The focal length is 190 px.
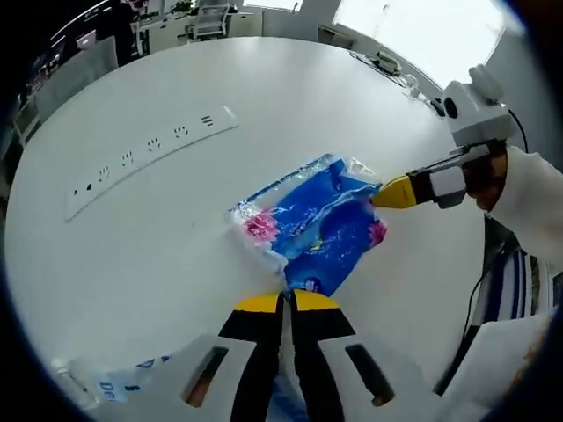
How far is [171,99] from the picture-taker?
238 millimetres

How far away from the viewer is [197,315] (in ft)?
0.417

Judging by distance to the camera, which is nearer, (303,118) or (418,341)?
(418,341)

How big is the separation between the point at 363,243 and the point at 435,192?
8.3cm

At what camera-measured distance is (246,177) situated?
0.665ft

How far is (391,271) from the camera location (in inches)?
7.64

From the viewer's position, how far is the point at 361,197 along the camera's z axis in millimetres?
169

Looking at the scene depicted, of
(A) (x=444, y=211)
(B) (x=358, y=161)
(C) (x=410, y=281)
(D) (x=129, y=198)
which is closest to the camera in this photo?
(D) (x=129, y=198)

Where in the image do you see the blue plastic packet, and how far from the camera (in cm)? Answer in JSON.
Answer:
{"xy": [310, 230], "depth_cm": 14.4}

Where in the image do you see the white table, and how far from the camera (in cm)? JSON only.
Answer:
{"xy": [158, 229], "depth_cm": 15.1}

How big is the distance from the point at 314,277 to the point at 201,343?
0.379ft

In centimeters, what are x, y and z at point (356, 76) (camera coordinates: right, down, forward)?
(25.6, -48.5, 52.0)

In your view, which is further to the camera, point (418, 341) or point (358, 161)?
point (358, 161)

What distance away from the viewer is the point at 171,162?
18.6 centimetres

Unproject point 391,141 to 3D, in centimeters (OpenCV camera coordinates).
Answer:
(22.3, -14.4, 33.5)

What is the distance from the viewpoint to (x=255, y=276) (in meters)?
0.157

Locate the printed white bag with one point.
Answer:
[132, 387]

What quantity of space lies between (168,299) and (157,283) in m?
0.018

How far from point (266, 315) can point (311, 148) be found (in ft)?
0.736

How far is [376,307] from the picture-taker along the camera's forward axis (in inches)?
6.63
